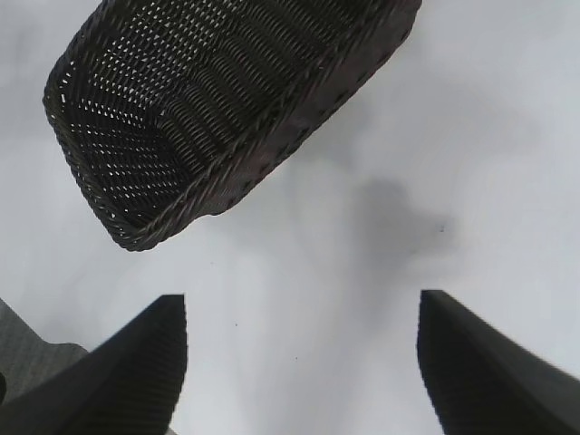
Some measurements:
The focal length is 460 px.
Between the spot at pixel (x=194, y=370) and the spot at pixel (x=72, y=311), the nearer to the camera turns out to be the spot at pixel (x=194, y=370).
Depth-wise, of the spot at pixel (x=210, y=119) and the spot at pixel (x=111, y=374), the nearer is the spot at pixel (x=111, y=374).
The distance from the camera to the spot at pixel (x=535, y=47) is 318 millimetres.
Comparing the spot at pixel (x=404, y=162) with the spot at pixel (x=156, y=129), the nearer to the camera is the spot at pixel (x=404, y=162).
